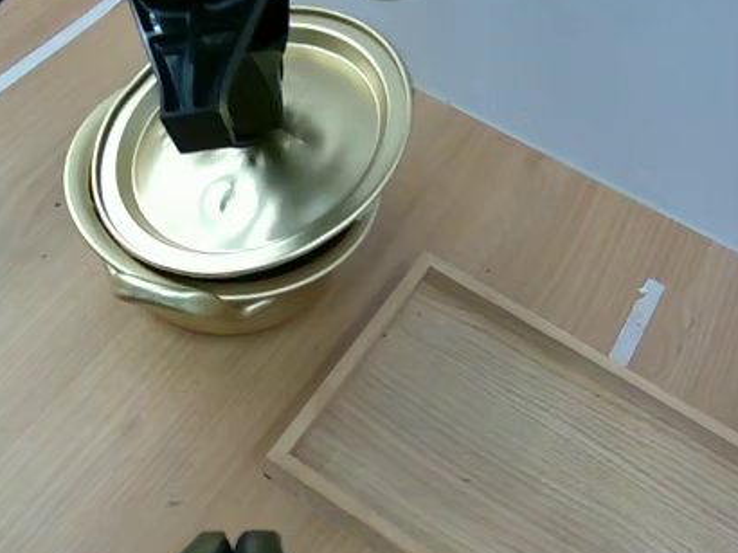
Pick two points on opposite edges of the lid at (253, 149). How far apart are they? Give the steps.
True size ≈ 16.9 cm
Endpoints: (101, 212), (410, 86)
Apparent size = √((410 - 101)² + (212 - 86)²) = 334 px
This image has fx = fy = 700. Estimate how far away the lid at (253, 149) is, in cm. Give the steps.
Distance from the camera = focal length · true size / apparent size = 700 · 16.9 / 334 = 35.4 cm
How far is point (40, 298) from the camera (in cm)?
40.4
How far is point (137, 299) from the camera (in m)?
0.312
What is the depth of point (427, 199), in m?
0.465
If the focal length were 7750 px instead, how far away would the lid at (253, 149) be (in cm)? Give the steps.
Distance from the camera = focal length · true size / apparent size = 7750 · 16.9 / 334 = 392.1 cm
